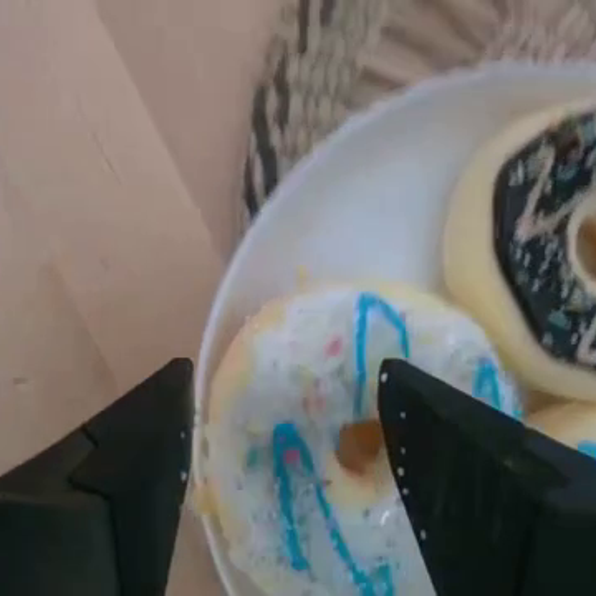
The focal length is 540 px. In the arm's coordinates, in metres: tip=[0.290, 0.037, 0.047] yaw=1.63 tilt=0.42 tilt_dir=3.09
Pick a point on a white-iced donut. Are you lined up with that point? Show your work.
White-iced donut: pixel (303, 495)
Going straight down, the gripper lands at: (293, 383)
Error right in the picture ≈ 0.002 m
Error up in the picture ≈ -0.024 m
Picture right, in the arm's axes = (cos(yaw), sin(yaw)) = (cos(1.63), sin(1.63)) = (-0.059, 0.998)
Picture up, in the arm's axes = (-sin(yaw), cos(yaw)) = (-0.998, -0.059)
Move = error right · picture right + error up · picture up = 0.002 · (-0.059, 0.998) + (-0.024) · (-0.998, -0.059) = (0.024, 0.003) m
Target = tip + move = (0.290, 0.037) + (0.024, 0.003) = (0.314, 0.040) m
Length of the move = √(0.024² + 0.003²) = 0.024 m
Lined up (within 0.02 m)? 0.024 ≥ 0.02, so no
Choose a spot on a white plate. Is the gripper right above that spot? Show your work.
White plate: pixel (348, 225)
Going straight down, the gripper lands at: (293, 383)
Error right in the picture ≈ 0.018 m
Error up in the picture ≈ 0.041 m
Picture right, in the arm's axes = (cos(yaw), sin(yaw)) = (cos(1.63), sin(1.63)) = (-0.059, 0.998)
Picture up, in the arm's axes = (-sin(yaw), cos(yaw)) = (-0.998, -0.059)
Move = error right · picture right + error up · picture up = 0.018 · (-0.059, 0.998) + 0.041 · (-0.998, -0.059) = (-0.042, 0.016) m
Target = tip + move = (0.290, 0.037) + (-0.042, 0.016) = (0.248, 0.053) m
Length of the move = √((-0.042)² + 0.016²) = 0.045 m
Lined up (within 0.02 m)? 0.045 ≥ 0.02, so no
